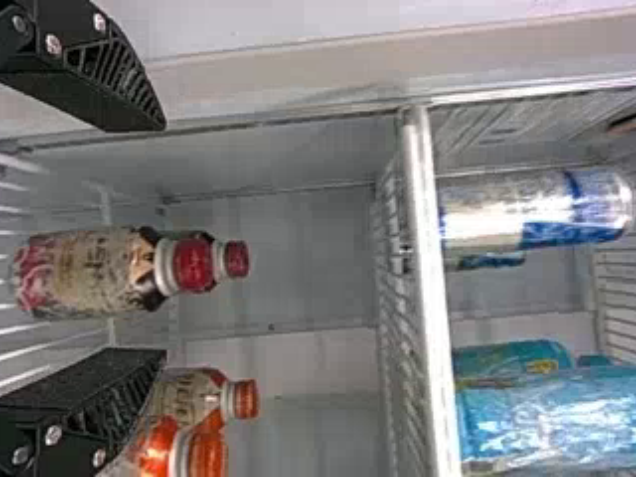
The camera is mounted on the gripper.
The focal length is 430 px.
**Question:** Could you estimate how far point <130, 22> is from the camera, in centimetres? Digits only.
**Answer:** 21.0

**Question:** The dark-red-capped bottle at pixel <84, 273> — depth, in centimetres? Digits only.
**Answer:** 28.5

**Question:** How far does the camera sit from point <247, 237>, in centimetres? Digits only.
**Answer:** 59.5

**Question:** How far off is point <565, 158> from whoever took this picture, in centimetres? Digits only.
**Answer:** 48.2

